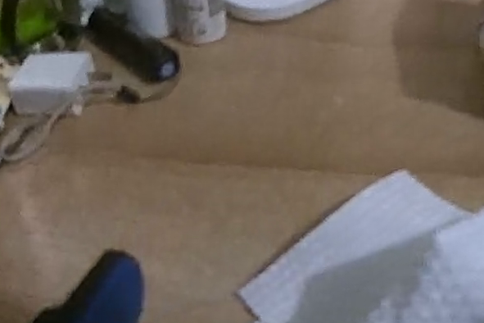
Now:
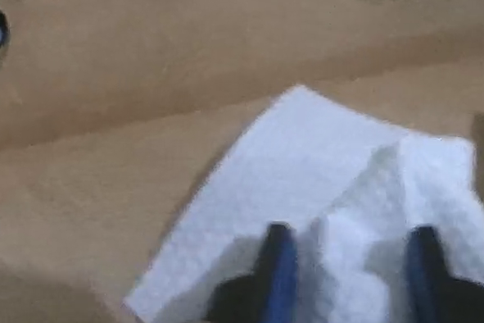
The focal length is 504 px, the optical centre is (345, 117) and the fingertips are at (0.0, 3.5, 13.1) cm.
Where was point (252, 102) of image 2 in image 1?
[370, 176]
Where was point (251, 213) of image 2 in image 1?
[355, 248]
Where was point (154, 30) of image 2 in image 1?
[302, 103]
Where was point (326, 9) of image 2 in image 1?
[443, 120]
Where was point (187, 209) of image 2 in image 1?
[304, 237]
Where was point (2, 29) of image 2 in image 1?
[175, 66]
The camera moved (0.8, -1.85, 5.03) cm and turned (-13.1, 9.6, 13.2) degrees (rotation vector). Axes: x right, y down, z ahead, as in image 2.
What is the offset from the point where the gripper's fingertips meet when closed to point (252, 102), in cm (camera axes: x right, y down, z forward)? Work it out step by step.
Same point in image 1: (370, 176)
Lens distortion: small
Without the rotation = (370, 176) rotated by (13.1, -9.6, -13.2) degrees = (285, 64)
Shift in y = 64 - 102 = -38 px
Pixels from centre = 64 - 117 = -53 px
Depth = (focal length * move down - pixels from centre * move ahead) / shift = (504 * (-1.85) - (-53) * 5.03) / (-38) = (-932.4 - (-266.59)) / (-38) = -665.81 / (-38) = 17.5 cm
Right of the camera = (x - centre x) * depth / focal length = (252 - 345) * 17.5 / 504 = -3.2 cm
Down from the camera = (y - centre y) * depth / focal length = (102 - 117) * 17.5 / 504 = -0.5 cm
Offset = (right, down, depth) - fingertips = (-3.2, -0.5, 17.5) - (0.0, 3.5, 13.1) = (-3.2, -4.0, 4.4) cm
If I closed now, would that point be between the fingertips? no
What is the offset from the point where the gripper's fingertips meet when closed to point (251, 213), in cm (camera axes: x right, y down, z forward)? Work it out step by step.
Same point in image 1: (355, 248)
Lens distortion: small
Without the rotation = (355, 248) rotated by (13.1, -9.6, -13.2) degrees = (287, 135)
Shift in y = 135 - 213 = -78 px
Pixels from centre = 135 - 117 = 18 px
Depth = (focal length * move down - pixels from centre * move ahead) / shift = (504 * (-1.85) - 18 * 5.03) / (-78) = (-932.4 - 90.54) / (-78) = -1022.94 / (-78) = 13.1 cm
Right of the camera = (x - centre x) * depth / focal length = (251 - 345) * 13.1 / 504 = -2.4 cm
Down from the camera = (y - centre y) * depth / focal length = (213 - 117) * 13.1 / 504 = 2.5 cm
Offset = (right, down, depth) - fingertips = (-2.4, 2.5, 13.1) - (0.0, 3.5, 13.1) = (-2.4, -1.0, 0.0) cm
If I closed now, would that point be between the fingertips? maybe
